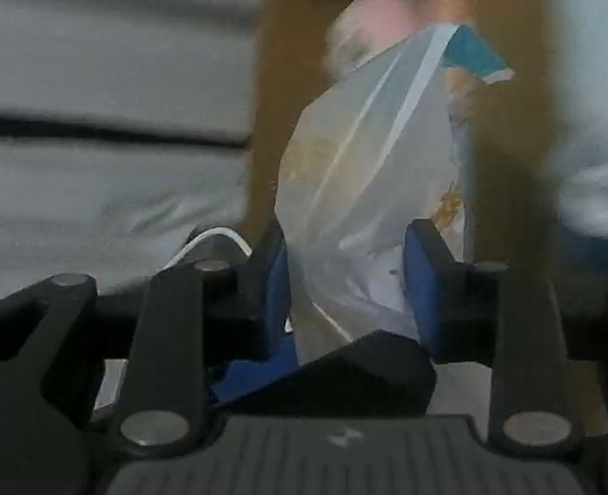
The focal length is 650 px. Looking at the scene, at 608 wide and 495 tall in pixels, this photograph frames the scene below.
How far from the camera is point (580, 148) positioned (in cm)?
23.4

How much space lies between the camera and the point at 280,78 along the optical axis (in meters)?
0.580

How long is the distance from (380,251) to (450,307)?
43 millimetres

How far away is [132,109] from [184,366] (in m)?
1.579

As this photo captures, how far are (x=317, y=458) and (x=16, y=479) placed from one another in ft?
0.095

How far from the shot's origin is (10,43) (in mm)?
1406

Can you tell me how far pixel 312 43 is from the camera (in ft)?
1.927

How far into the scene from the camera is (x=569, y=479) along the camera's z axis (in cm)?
5.6

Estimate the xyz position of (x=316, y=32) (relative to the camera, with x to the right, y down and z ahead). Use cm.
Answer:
(1.1, -20.1, 58.8)

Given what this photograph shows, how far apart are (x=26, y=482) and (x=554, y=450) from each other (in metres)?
0.051

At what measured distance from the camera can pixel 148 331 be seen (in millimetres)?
82

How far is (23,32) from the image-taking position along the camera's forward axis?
4.637 feet

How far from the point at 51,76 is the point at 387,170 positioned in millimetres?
1516

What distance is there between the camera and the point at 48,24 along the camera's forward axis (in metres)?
1.440

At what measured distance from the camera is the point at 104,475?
6.0 cm

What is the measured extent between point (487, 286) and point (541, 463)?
0.136 ft

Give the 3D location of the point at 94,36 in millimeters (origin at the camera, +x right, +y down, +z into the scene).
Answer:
(-528, -501, 1493)

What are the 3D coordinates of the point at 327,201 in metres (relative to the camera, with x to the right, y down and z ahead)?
(0.005, -0.010, 0.138)
